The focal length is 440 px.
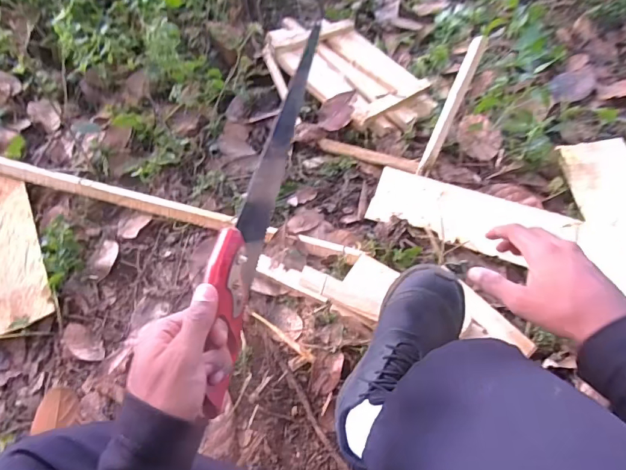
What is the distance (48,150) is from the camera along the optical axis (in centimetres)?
83.7

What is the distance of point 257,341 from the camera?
2.159 feet

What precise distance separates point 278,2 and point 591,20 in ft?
2.501

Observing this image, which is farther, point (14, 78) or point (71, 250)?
point (14, 78)

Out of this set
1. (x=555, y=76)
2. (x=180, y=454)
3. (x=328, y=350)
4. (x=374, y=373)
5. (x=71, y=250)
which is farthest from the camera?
(x=555, y=76)

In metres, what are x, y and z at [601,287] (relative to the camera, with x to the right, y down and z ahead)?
(0.230, 0.042, 0.348)

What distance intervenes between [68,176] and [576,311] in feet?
2.585

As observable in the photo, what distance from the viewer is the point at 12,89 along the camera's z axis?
87.9 centimetres

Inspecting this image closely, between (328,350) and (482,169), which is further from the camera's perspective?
(482,169)

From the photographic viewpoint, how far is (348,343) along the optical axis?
624 mm

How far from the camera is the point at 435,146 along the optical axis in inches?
30.08

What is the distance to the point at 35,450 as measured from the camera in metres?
0.372

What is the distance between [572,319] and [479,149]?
54.3cm

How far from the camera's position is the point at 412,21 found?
106.2 cm

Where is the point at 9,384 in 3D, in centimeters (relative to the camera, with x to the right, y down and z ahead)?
(-43.9, 21.7, 63.2)

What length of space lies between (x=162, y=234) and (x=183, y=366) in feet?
1.590

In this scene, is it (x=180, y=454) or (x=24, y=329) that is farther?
(x=24, y=329)

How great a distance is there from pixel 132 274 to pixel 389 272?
1.366 feet

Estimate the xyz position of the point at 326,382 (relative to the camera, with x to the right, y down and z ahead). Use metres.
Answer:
(0.020, 0.212, 0.629)

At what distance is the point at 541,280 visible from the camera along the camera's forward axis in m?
0.371

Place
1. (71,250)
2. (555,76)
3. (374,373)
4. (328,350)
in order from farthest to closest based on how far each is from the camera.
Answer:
(555,76) → (71,250) → (328,350) → (374,373)

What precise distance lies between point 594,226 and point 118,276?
31.17 inches

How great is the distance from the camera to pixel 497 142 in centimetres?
82.8
